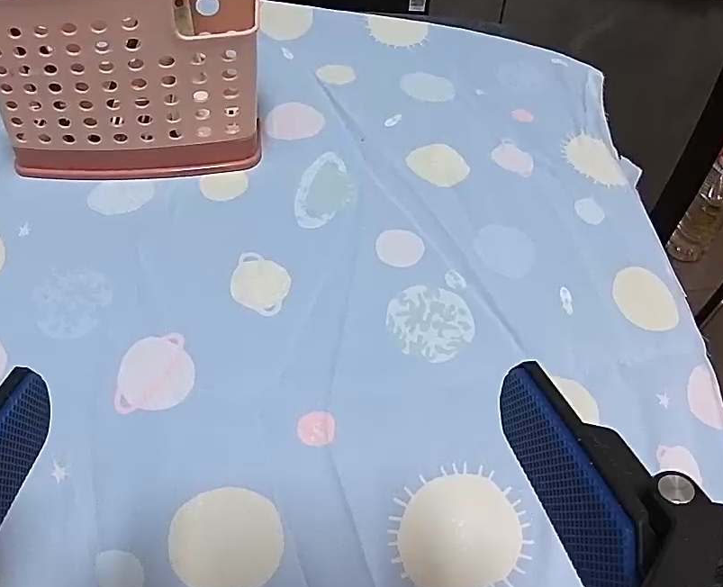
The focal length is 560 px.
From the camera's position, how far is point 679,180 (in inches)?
43.88

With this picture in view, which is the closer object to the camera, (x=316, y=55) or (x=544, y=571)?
(x=544, y=571)

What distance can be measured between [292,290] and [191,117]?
13.0 cm

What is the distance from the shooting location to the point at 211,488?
0.801ft

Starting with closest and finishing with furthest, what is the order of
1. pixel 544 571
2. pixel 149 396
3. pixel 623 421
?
pixel 544 571, pixel 149 396, pixel 623 421

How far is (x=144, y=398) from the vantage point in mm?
265

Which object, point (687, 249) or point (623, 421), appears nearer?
point (623, 421)

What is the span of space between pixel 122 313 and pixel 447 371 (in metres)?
0.182

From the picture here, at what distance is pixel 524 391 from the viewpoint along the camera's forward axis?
4.22 inches

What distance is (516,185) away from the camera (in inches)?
15.48

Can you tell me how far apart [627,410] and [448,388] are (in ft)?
0.362

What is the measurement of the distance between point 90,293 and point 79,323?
2.1 cm

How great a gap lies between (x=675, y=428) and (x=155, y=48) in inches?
15.02

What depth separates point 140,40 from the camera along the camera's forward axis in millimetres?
278

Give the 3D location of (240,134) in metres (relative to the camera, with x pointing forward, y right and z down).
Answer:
(0.355, -0.080, -0.106)

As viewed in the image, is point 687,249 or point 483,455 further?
point 687,249

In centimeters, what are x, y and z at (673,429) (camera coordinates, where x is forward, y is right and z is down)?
(28.9, 18.8, 8.6)

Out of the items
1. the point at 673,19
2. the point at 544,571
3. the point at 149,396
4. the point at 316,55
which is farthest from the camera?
the point at 673,19

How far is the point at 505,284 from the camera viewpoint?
337 mm

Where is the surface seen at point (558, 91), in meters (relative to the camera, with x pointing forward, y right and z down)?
(0.480, 0.192, -0.182)

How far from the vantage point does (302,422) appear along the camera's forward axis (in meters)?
0.270

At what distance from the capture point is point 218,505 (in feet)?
0.787

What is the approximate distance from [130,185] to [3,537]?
0.241 metres
